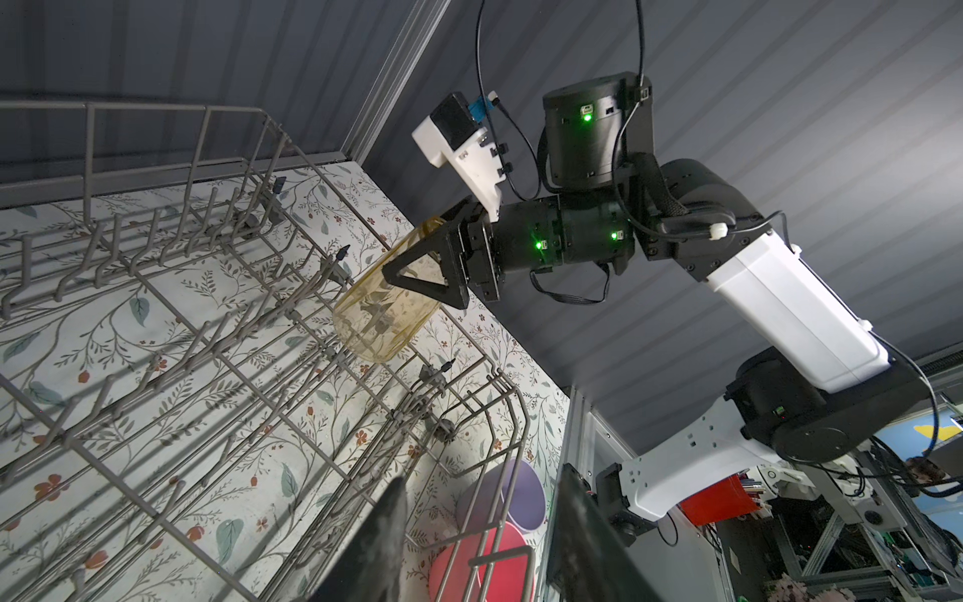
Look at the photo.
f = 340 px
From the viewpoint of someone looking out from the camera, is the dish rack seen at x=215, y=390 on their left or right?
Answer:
left
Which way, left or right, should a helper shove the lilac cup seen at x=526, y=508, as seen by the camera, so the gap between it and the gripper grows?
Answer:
right
